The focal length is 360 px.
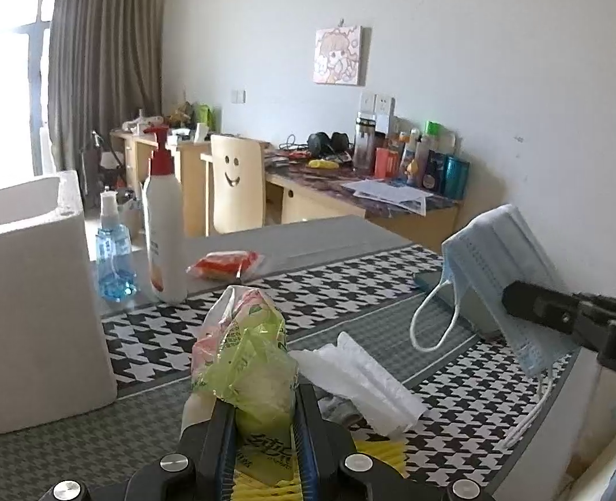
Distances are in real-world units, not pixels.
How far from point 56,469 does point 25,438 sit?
45mm

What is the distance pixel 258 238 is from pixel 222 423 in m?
0.520

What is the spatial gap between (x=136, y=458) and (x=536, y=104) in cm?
134.4

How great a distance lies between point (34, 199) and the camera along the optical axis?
27.0cm

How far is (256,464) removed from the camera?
101 millimetres

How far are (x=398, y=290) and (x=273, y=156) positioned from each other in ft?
3.498

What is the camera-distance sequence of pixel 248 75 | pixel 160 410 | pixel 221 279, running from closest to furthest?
pixel 160 410, pixel 221 279, pixel 248 75

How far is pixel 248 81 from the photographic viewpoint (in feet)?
6.937

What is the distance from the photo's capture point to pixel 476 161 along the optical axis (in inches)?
46.19

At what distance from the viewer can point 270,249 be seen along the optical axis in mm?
563

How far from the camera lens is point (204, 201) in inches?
75.90

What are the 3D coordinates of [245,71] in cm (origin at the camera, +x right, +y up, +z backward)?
(-36.7, 119.4, -211.0)

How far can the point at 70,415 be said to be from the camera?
212mm

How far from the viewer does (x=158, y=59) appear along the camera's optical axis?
314.8 centimetres

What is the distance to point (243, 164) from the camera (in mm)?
1212

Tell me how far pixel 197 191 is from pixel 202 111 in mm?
1021

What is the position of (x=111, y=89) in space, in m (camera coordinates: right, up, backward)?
(-1.908, 1.724, -2.953)

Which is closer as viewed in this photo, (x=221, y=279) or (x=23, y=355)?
(x=23, y=355)

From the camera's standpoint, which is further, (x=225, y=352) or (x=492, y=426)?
(x=492, y=426)

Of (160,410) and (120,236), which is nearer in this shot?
(160,410)

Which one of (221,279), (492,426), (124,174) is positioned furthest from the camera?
(124,174)

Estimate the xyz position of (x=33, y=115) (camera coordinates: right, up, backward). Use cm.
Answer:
(-265.8, 150.6, -261.1)

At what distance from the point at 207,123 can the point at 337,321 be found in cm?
246.4
